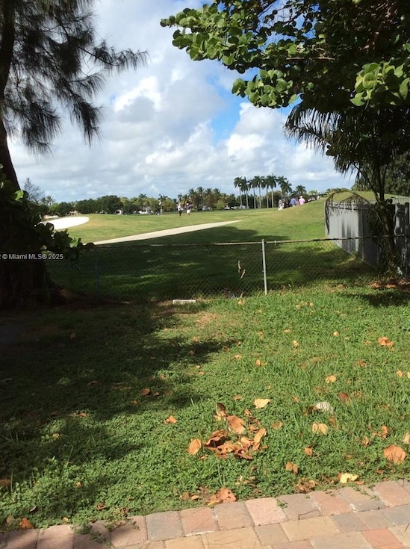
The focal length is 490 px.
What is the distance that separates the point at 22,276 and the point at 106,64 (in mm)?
4113

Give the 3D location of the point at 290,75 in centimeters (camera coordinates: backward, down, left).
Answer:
(-526, -217, -92)

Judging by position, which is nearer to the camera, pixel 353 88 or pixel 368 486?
pixel 368 486

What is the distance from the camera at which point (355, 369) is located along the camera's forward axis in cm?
443

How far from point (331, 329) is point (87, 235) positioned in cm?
2270

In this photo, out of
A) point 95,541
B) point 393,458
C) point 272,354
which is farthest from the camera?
point 272,354

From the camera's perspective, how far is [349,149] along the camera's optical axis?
9.43 metres

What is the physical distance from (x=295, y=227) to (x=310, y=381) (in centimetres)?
2200

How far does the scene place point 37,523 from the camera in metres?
2.57

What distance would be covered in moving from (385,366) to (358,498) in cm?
205

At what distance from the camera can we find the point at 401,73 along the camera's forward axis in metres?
4.21

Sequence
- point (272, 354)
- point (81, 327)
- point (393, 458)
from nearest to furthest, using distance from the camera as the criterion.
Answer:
point (393, 458) < point (272, 354) < point (81, 327)

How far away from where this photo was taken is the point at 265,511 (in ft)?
8.46

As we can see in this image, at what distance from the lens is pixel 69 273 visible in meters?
12.3

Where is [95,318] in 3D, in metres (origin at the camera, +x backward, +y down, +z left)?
(-7.36, 0.66, 1.64)

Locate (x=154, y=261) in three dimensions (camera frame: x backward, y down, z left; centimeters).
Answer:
(-1453, -38, 150)

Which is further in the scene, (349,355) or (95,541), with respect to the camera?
(349,355)

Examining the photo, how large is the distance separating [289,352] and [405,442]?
205 cm

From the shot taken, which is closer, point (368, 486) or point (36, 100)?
point (368, 486)

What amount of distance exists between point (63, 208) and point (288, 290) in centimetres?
5682

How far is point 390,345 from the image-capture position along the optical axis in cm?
514

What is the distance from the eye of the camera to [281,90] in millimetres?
5111

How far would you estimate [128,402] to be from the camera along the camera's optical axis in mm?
3995
